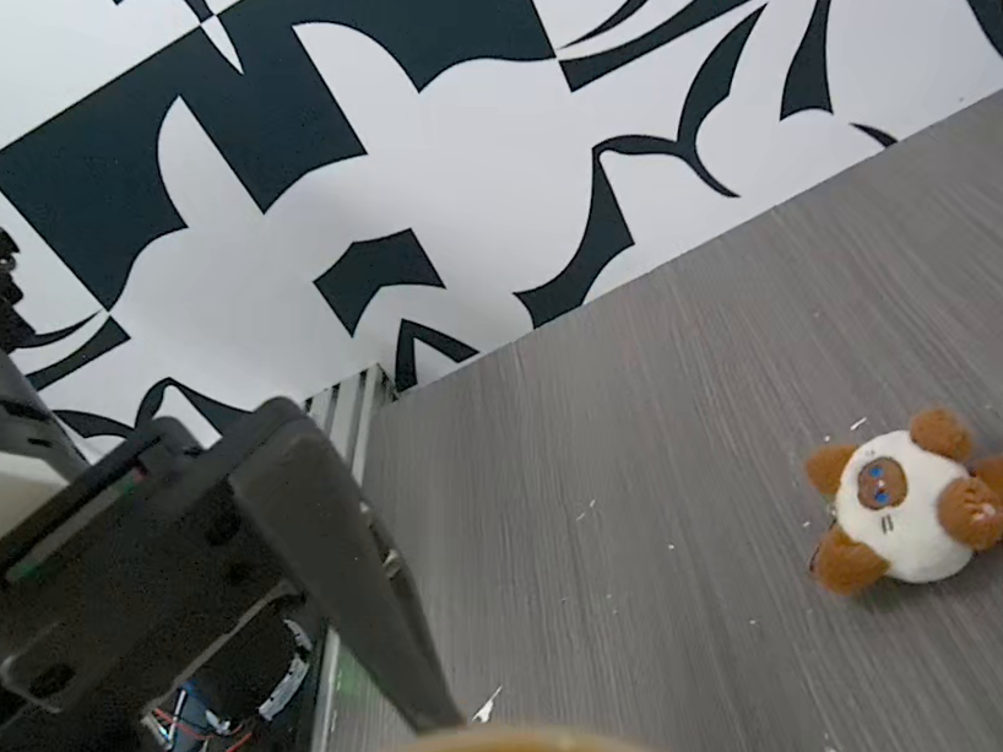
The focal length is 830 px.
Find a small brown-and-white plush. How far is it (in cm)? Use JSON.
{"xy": [930, 504], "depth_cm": 35.2}
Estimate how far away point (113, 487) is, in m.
0.172
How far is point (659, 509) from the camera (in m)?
0.476
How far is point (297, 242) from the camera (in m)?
0.689
